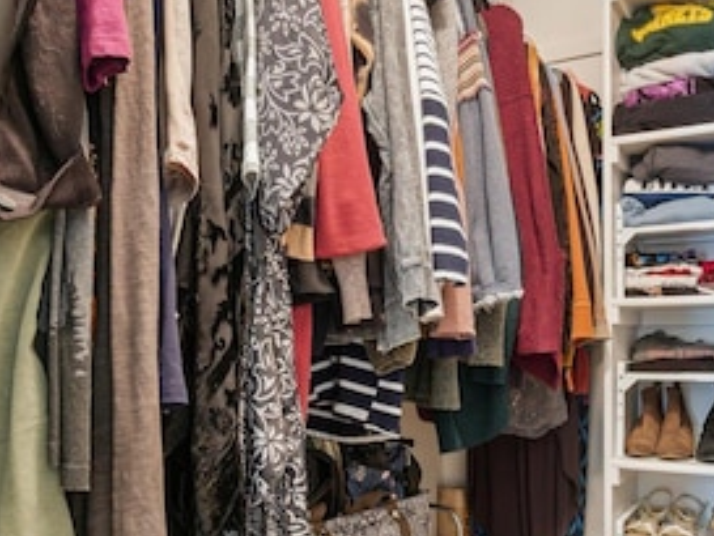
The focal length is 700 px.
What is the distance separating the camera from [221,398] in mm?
787

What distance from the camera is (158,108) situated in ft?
2.60

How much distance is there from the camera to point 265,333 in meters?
0.85

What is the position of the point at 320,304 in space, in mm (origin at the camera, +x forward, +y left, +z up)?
(997, 48, -58)

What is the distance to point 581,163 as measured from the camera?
180 centimetres

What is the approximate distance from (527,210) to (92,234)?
3.11 ft

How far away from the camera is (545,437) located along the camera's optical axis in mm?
1806

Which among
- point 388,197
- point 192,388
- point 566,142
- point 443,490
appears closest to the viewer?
point 192,388

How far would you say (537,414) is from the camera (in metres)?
1.56

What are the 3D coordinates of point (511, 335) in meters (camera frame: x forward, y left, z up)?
(1.36, -0.31, -0.14)

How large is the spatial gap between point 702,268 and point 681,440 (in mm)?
436

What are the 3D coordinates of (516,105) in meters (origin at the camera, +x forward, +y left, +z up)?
(1.47, -0.34, 0.32)

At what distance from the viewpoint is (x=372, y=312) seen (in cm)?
98

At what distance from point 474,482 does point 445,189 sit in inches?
47.6

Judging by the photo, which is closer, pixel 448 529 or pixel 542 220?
pixel 542 220

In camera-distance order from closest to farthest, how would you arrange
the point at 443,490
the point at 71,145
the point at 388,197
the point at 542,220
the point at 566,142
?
the point at 71,145 < the point at 388,197 < the point at 542,220 < the point at 566,142 < the point at 443,490

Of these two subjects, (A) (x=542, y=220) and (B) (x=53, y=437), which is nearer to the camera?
(B) (x=53, y=437)

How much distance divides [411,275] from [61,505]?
0.53m

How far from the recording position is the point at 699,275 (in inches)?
65.4

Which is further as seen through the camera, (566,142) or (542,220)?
(566,142)

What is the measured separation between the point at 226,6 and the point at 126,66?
26 centimetres

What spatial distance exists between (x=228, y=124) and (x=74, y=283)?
29cm

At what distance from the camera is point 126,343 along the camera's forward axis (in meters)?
0.68
